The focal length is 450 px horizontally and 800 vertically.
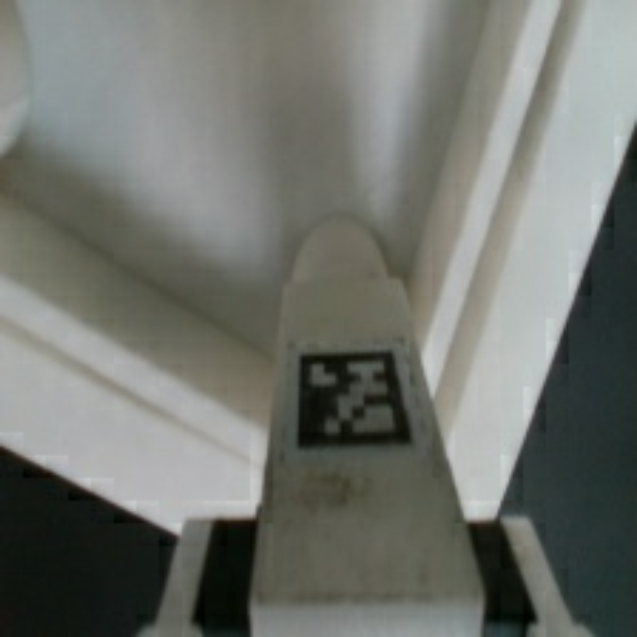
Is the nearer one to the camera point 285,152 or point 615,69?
point 615,69

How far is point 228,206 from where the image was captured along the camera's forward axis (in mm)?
132

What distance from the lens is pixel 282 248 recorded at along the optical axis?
13.5 cm

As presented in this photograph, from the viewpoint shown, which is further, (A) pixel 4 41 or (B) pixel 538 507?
(B) pixel 538 507

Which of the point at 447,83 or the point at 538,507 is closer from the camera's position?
the point at 447,83

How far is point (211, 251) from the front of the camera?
134mm

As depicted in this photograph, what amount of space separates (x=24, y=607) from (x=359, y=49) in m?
0.17

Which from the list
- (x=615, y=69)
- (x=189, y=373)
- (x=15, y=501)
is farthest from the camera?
(x=15, y=501)

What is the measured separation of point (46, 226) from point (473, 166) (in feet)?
0.39

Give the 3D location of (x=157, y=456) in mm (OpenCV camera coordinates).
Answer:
(-46, 23, 127)

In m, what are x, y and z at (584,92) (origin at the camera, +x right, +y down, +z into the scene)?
(0.061, -0.029, 0.105)

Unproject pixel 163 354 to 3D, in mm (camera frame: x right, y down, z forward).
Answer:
(-44, 6, 125)

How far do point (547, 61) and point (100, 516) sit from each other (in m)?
0.16

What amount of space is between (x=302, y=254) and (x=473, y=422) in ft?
0.18

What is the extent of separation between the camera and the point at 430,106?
12.7 cm

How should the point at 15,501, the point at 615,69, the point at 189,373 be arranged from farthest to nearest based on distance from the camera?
the point at 15,501 → the point at 189,373 → the point at 615,69

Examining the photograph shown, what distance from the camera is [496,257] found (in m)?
0.12

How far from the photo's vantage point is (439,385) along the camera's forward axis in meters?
0.13

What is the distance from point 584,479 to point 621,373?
0.03m

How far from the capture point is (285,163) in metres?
0.13

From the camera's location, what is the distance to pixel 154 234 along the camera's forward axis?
0.435 feet

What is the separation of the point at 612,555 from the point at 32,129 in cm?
21.3

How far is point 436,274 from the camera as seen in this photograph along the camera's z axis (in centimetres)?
12.3
